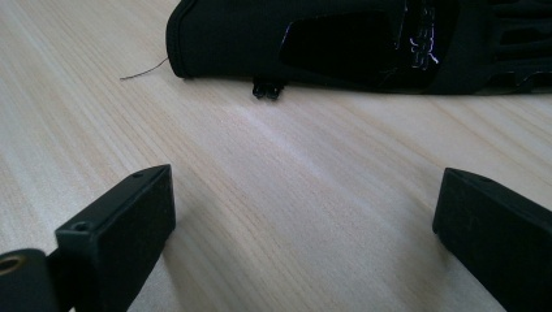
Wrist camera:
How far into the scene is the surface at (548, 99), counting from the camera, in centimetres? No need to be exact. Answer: 12 cm
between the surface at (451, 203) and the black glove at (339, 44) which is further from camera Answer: the black glove at (339, 44)
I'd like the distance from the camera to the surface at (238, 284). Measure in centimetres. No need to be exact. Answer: 9 cm
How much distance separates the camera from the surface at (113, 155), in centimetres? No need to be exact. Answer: 11 cm
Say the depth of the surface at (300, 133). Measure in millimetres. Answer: 117 mm
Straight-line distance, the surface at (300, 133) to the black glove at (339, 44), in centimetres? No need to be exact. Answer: 4 cm
